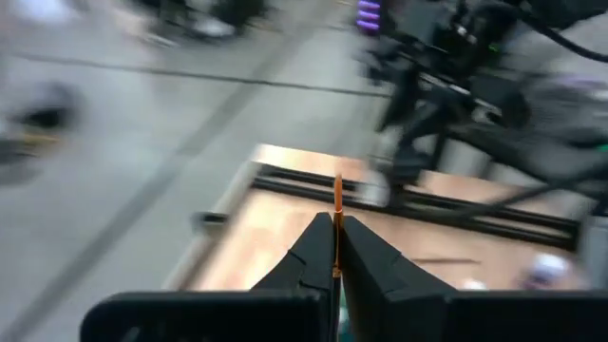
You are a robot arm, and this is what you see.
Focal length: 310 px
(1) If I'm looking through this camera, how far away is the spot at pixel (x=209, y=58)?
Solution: Approximately 3.820 meters.
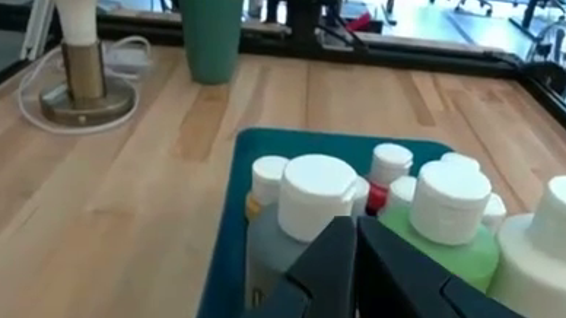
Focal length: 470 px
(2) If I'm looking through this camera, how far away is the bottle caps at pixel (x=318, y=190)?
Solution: Approximately 0.161 meters.
